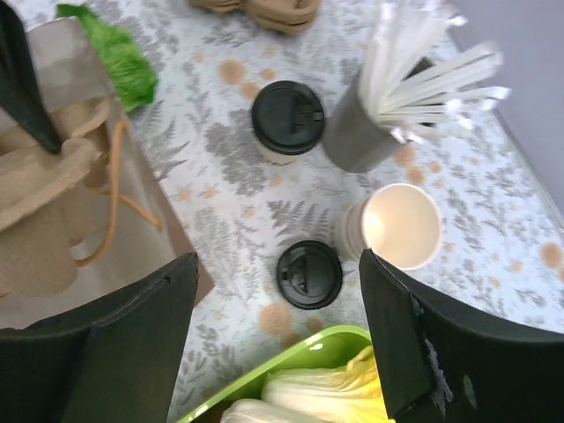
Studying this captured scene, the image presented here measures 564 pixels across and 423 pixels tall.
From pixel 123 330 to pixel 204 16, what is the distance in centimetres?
56.0

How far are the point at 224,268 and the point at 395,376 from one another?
1.280ft

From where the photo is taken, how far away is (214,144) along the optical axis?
499 millimetres

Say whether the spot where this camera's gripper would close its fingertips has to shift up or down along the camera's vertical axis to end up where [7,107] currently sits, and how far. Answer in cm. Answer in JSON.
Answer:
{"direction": "up", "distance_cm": 7.3}

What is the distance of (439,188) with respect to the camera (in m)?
0.536

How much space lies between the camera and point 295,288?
0.465 metres

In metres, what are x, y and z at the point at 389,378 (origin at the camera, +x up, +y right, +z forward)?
(-0.052, 0.034, 0.110)

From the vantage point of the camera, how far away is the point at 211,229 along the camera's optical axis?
482mm

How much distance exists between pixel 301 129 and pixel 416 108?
0.136 m

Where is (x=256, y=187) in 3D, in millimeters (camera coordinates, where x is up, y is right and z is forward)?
(40, -37, 499)

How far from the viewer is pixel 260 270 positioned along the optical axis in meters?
0.483

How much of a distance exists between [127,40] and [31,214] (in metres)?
0.370

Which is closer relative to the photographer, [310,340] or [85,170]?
[85,170]

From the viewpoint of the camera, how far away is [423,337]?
8.4 cm

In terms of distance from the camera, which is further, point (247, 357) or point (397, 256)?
point (247, 357)

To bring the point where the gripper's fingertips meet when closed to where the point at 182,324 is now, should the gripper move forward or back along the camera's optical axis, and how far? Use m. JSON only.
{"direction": "back", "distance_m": 0.021}

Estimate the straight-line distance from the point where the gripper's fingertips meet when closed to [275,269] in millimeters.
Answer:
341

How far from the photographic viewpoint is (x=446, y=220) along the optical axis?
530 millimetres

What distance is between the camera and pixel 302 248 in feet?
1.568

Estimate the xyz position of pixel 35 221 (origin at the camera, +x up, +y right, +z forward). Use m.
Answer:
(-0.002, -0.090, 0.124)

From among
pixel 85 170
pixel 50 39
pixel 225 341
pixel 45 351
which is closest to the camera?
pixel 45 351

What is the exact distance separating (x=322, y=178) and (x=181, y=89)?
0.244m

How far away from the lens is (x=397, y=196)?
0.374 m

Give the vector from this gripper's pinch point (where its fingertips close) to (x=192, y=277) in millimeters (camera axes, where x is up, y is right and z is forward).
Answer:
(-6, -35, -9)

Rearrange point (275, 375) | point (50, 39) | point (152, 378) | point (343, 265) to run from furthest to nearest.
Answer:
point (343, 265) > point (275, 375) > point (50, 39) > point (152, 378)

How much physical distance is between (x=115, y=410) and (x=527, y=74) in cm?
65.4
